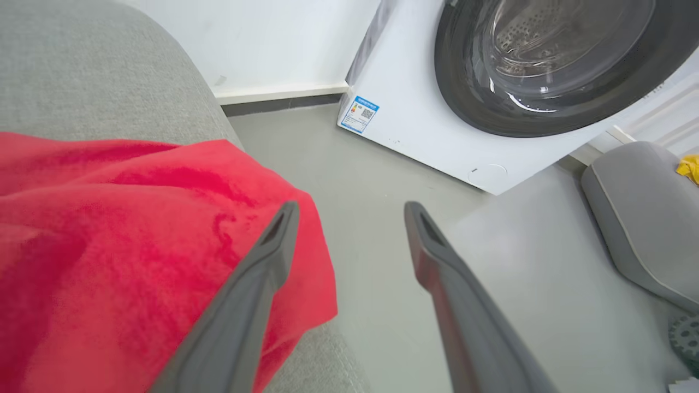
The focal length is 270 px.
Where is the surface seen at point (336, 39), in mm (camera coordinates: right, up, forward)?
(-28, 370, 632)

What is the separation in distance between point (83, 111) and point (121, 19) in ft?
0.403

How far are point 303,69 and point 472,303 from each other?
69.1 centimetres

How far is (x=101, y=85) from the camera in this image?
0.179m

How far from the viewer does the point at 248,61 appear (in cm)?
55.9

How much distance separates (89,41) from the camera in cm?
19.4

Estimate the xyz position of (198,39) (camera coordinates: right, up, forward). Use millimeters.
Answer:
(-268, 278, 468)

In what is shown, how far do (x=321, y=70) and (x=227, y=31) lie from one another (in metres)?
0.255

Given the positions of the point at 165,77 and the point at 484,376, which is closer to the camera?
the point at 484,376

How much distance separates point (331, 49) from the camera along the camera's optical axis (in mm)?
652

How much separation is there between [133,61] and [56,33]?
5.3cm

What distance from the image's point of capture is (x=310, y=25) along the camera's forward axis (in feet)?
1.868

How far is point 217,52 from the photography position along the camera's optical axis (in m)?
0.506

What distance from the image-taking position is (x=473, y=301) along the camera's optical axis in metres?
0.066

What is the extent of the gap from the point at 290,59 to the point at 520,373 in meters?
0.680

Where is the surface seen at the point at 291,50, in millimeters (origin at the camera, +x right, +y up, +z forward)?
(-127, 322, 593)

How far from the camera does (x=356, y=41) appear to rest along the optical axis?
66.9cm

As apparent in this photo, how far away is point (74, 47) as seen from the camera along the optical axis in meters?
0.184

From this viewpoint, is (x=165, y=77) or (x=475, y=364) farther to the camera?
(x=165, y=77)

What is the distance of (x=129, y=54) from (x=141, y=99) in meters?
0.053
